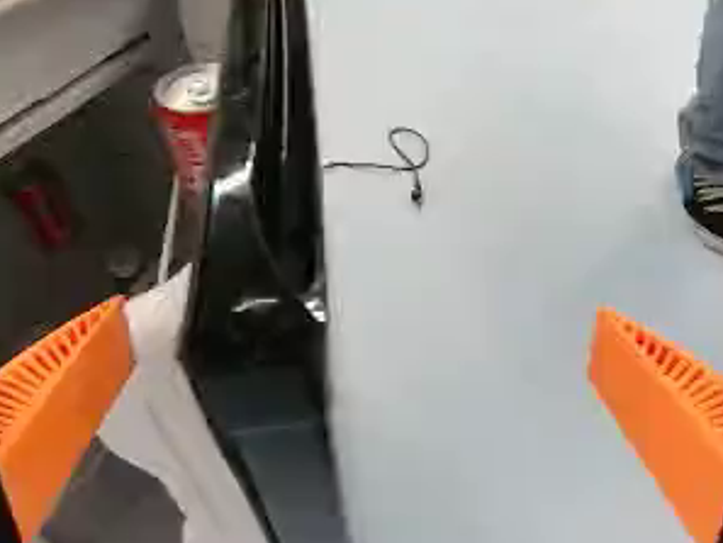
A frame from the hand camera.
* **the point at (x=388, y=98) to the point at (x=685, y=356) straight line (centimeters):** 150.3
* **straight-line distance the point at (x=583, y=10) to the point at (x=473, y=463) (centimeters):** 163.2
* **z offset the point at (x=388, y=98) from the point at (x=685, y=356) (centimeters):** 141.6
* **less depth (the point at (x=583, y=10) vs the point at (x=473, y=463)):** point at (x=473, y=463)
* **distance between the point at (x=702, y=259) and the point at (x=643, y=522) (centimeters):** 57.6
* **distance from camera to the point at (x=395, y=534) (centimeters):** 84.8
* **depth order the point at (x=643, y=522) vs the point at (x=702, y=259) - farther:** point at (x=702, y=259)
